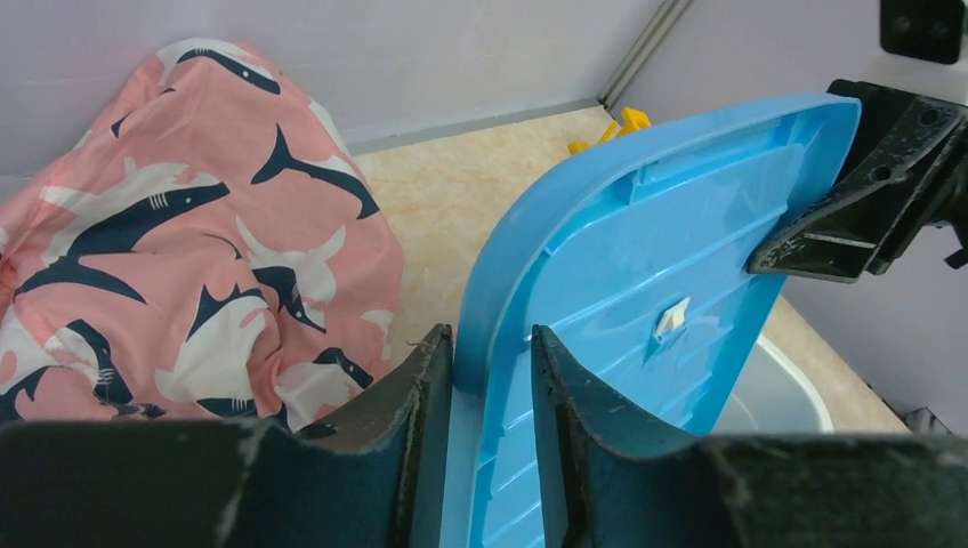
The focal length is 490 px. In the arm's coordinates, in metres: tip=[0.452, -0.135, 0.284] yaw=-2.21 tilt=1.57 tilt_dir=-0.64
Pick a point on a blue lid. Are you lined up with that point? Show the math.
Blue lid: at (623, 242)
Where the gripper would land if lowered vertically: (492, 338)
Offset right in the image ≈ 0.036 m
Offset up in the image ≈ 0.029 m
Image right, in the arm's axes = (cos(yaw), sin(yaw)) = (cos(-2.21), sin(-2.21)) = (-0.597, -0.803)
Image up, in the arm's axes = (-sin(yaw), cos(yaw)) = (0.803, -0.597)
Move = offset right × image right + offset up × image up = 0.036 × (-0.597, -0.803) + 0.029 × (0.803, -0.597) = (0.002, -0.046) m
Goal = tip + move = (0.452, -0.135) + (0.002, -0.046) = (0.454, -0.181) m
Length of the move = √(0.002² + (-0.046)²) = 0.046 m
Lined up (within 0.02 m)? 0.046 ≥ 0.02, so no
